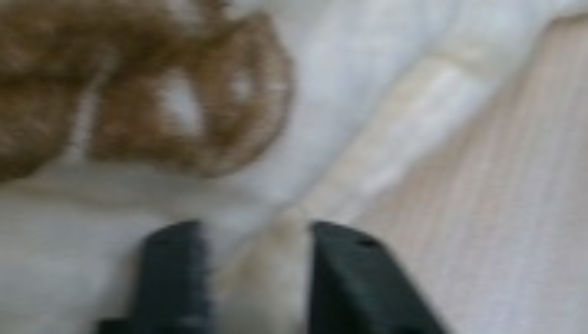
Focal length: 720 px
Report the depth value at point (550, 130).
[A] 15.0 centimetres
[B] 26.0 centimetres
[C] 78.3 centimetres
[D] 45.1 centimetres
A
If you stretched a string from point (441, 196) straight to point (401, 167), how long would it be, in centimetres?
1.8 centimetres
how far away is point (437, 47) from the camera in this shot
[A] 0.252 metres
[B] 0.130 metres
B
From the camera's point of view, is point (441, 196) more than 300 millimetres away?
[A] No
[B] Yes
A
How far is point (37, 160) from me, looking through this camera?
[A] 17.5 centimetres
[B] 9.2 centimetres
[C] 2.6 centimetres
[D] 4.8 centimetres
B
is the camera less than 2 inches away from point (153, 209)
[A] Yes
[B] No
B
